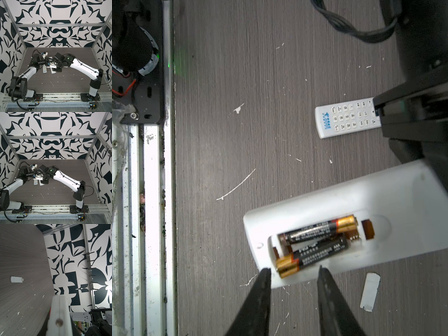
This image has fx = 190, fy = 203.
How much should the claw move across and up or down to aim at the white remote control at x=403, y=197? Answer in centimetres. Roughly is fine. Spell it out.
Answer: Six centimetres to the right and three centimetres up
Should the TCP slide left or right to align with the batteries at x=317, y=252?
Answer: Right
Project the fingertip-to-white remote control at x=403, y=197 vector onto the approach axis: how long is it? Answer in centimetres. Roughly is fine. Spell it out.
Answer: Two centimetres
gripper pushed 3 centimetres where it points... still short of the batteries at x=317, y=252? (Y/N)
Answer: N
